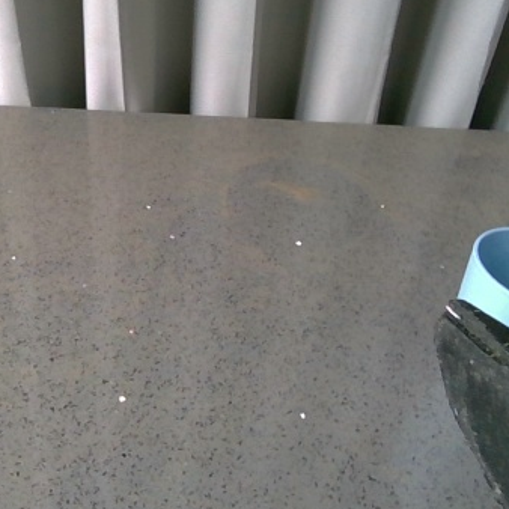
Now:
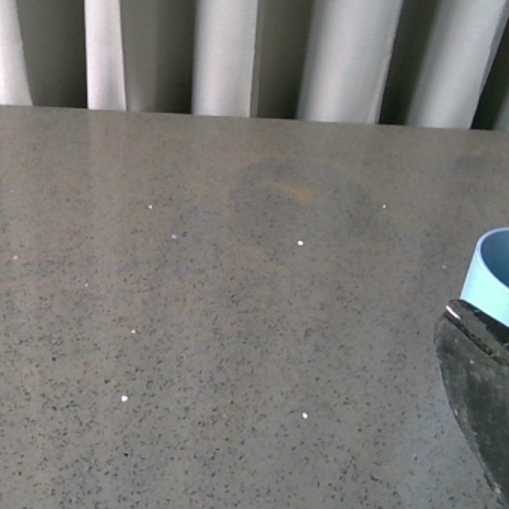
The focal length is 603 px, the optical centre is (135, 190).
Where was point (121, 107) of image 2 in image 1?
[119, 108]
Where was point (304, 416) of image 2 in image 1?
[302, 416]
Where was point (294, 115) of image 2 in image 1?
[292, 115]
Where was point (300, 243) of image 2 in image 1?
[298, 243]
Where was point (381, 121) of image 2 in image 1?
[380, 121]
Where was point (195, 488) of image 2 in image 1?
[192, 489]
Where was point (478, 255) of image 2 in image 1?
[475, 255]
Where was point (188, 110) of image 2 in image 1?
[187, 111]
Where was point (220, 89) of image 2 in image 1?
[219, 89]
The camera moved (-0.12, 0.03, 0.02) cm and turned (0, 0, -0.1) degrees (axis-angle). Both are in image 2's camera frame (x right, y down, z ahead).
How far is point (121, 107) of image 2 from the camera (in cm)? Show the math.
Same point in image 1: (119, 108)
Lens distortion: small
Corrected for the turn = (119, 108) rotated by (0, 0, 0.1) degrees = (119, 108)
Shift in x = 119 - 121 = -2 px, too small to triangulate
Depth ≈ 73.7 cm
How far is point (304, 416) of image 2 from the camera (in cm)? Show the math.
Same point in image 1: (302, 416)
Lens distortion: small
Corrected for the turn = (302, 416) rotated by (0, 0, 0.1) degrees = (302, 416)
Shift in x = 302 - 304 = -2 px, too small to triangulate
Depth ≈ 36.7 cm
